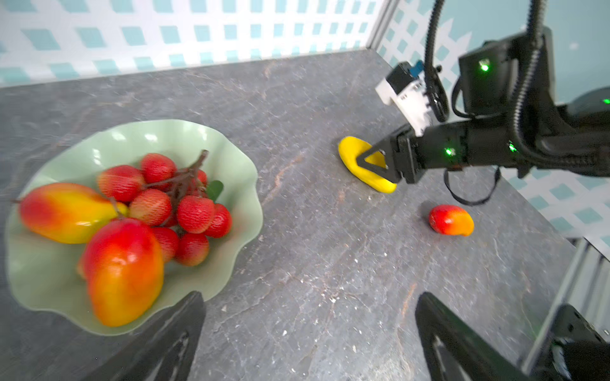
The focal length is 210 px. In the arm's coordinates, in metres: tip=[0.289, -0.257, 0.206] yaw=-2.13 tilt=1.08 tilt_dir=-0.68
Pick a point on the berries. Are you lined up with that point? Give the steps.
Berries: pixel (184, 204)
Where the gripper would land, going straight down: (267, 328)
Offset right in the image: about -0.106 m
Offset up in the image: about 0.103 m
Image right, in the arm's axes = (cos(yaw), sin(yaw)) = (cos(-2.13), sin(-2.13)) = (-0.531, -0.848)
Image up, in the arm's axes = (-sin(yaw), cos(yaw)) = (0.848, -0.531)
Move = offset right * image right + offset up * image up = -0.106 * (-0.531, -0.848) + 0.103 * (0.848, -0.531) = (0.144, 0.035) m
Goal = tip + move = (0.289, -0.257) + (0.144, 0.035) = (0.433, -0.222) m
Distance to move = sqrt(0.144^2 + 0.035^2) = 0.148 m
Lined up (within 0.02 m)? 0.148 >= 0.02, so no
